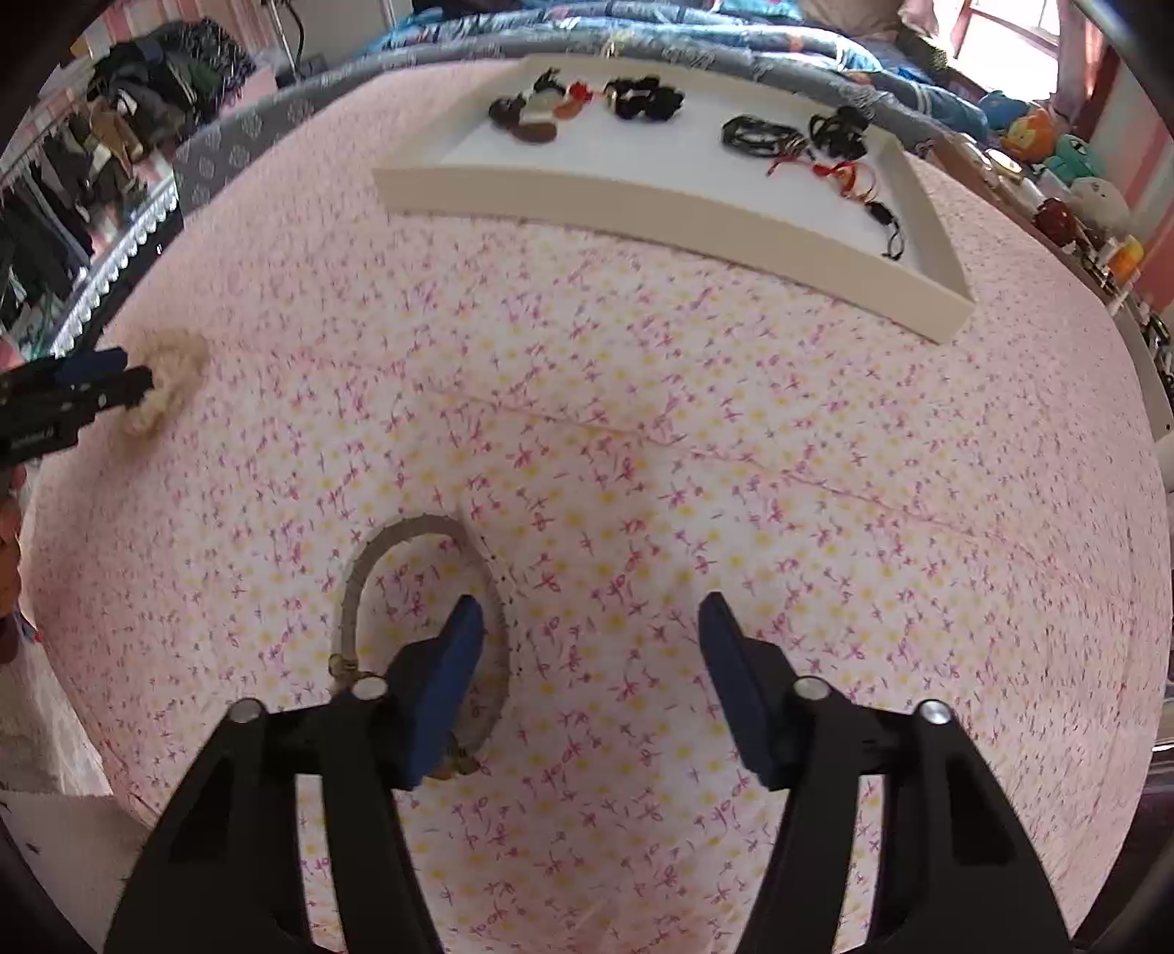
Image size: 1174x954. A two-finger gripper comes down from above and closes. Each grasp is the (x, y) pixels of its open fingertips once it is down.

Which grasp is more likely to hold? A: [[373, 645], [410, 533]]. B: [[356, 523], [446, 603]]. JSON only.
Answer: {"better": "B", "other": "too_narrow"}

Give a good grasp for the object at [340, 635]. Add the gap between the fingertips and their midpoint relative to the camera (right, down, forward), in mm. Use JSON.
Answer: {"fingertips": [[352, 708], [439, 469]], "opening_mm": 86, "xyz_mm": [-63, 34, 133]}

